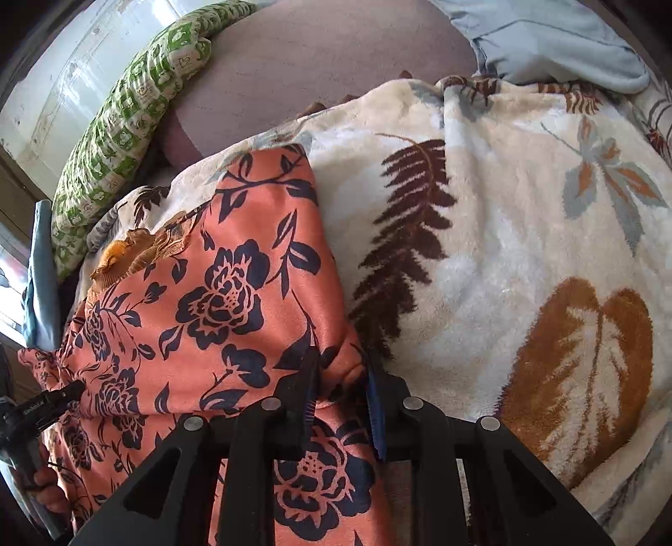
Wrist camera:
Prompt: Estimate the extra distance from the camera to the surface at (371, 127) compared with the surface at (329, 228). Give it in mm. Leave out the unit.
Response: 42

Prompt: Distance from camera: which is greater, the surface at (425, 158) or the surface at (345, 455)?
Response: surface at (425, 158)

Prompt: Not the pixel distance, the real one: how far is the surface at (329, 228) from the surface at (390, 318) (mm)? Leave out the unit.
Response: 76

Prompt: How long would a straight line from the surface at (425, 158) to the surface at (345, 455) be (mm)? Leave out the unit.
Response: 202

Prompt: distance the surface at (475, 242) and the surface at (202, 328)
Give it in mm. Leave out the unit.
Response: 169

Prompt: How far from the camera would you say the surface at (202, 328) is (mm)? Leave out the unit.
Response: 141

